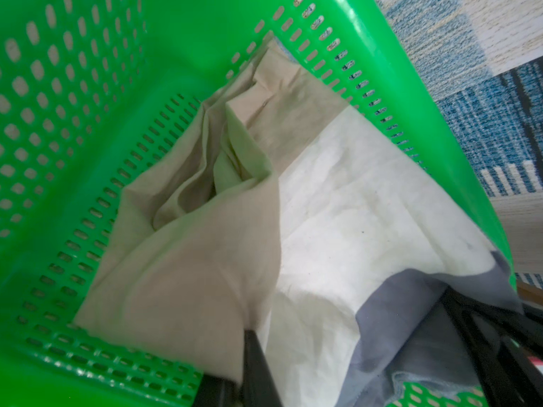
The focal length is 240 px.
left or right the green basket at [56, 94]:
left
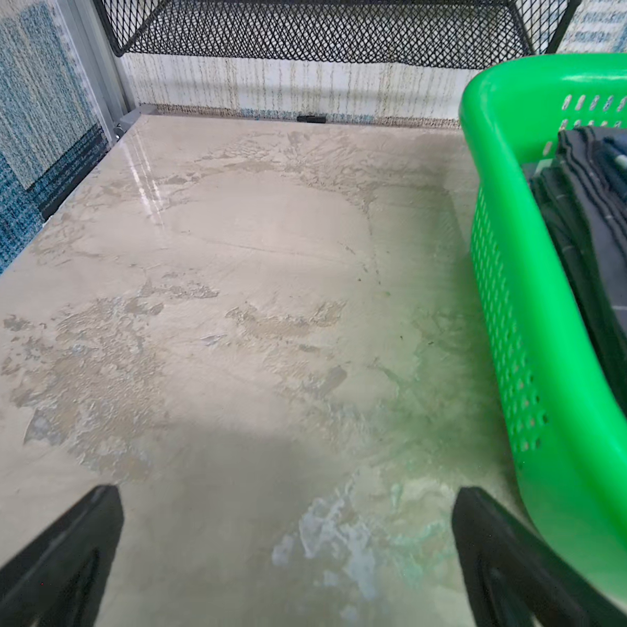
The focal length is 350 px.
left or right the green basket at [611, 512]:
right
